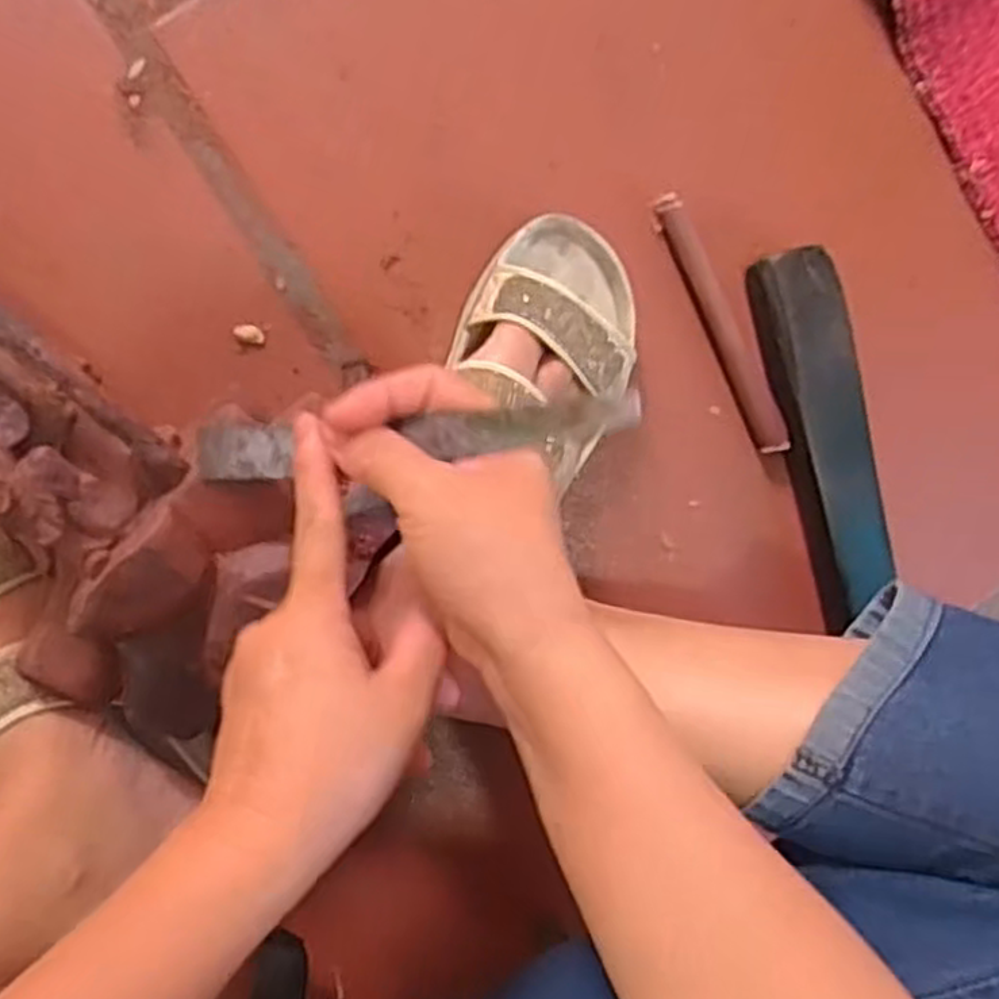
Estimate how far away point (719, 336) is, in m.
0.502
